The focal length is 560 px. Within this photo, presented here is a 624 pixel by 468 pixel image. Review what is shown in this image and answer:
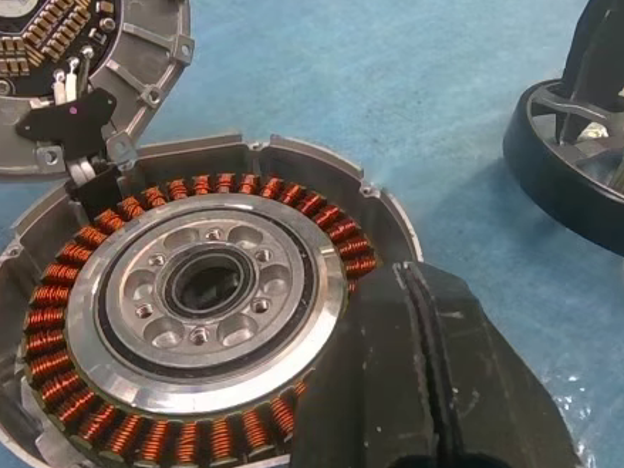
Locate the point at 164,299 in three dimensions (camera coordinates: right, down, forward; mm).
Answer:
(-32, 15, 127)

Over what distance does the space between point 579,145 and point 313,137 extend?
0.09m

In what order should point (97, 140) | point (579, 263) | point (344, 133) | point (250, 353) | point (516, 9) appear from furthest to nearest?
point (516, 9)
point (344, 133)
point (579, 263)
point (97, 140)
point (250, 353)

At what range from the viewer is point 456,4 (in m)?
0.28

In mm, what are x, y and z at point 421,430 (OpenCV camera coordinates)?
(12, 21, 60)

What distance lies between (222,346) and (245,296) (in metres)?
0.01

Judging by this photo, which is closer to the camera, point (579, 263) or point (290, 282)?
point (290, 282)

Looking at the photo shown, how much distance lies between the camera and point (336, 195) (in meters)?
0.15

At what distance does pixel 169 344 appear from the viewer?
123 mm

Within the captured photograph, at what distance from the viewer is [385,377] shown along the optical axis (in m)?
0.07

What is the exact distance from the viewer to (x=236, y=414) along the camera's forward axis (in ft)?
0.36

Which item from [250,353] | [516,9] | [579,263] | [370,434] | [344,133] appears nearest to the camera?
[370,434]

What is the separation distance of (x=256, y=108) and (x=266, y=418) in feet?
0.46

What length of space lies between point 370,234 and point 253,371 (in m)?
0.05

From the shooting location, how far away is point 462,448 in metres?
0.06

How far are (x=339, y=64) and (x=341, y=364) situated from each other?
194 mm

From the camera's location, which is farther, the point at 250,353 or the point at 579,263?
the point at 579,263

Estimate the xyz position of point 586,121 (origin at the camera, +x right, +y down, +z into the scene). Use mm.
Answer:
(91, -37, 182)

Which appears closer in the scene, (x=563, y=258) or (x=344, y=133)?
(x=563, y=258)

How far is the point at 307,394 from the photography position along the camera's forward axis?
2.73 inches

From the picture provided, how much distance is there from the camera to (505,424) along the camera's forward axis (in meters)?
0.06

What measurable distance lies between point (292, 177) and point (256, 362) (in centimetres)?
5.9

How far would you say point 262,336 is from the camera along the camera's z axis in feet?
0.39
